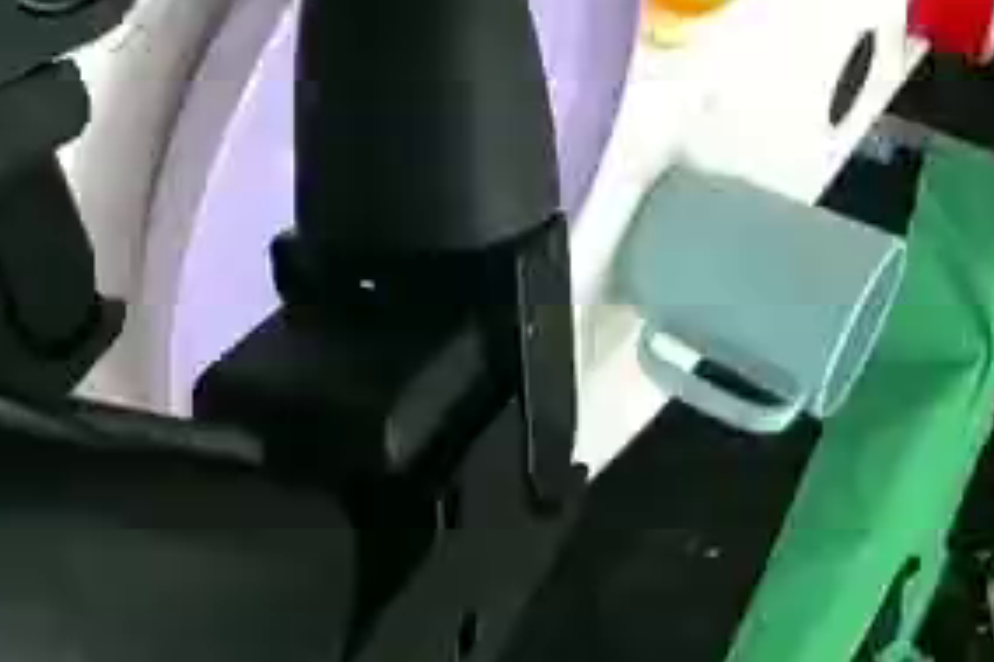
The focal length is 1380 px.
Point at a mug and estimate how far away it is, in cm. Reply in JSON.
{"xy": [750, 281], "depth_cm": 53.5}
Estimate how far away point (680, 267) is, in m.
0.551
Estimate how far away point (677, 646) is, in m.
0.927
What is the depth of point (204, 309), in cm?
31.7
